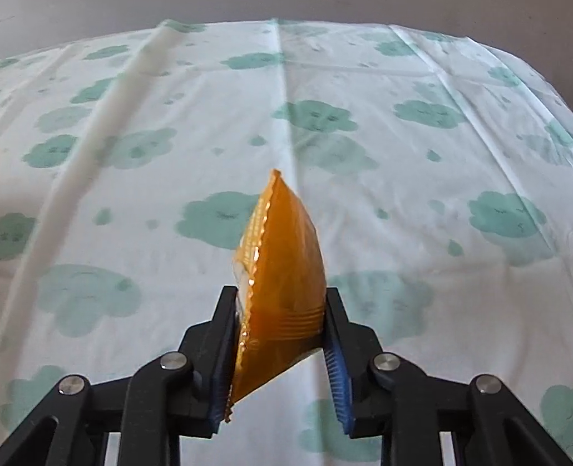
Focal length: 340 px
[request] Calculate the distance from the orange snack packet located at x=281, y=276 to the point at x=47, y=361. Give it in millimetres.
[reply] They're about 145 mm apart.
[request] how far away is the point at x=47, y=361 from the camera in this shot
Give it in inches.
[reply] Roughly 5.5 in from the viewpoint.
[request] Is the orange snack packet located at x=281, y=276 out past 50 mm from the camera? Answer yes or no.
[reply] Yes
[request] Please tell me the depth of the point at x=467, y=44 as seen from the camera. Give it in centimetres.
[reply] Looks like 41.0 cm.
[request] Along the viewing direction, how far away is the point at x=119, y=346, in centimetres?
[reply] Its depth is about 14.9 cm.
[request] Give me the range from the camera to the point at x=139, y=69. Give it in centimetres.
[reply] I'd estimate 30.7 cm.
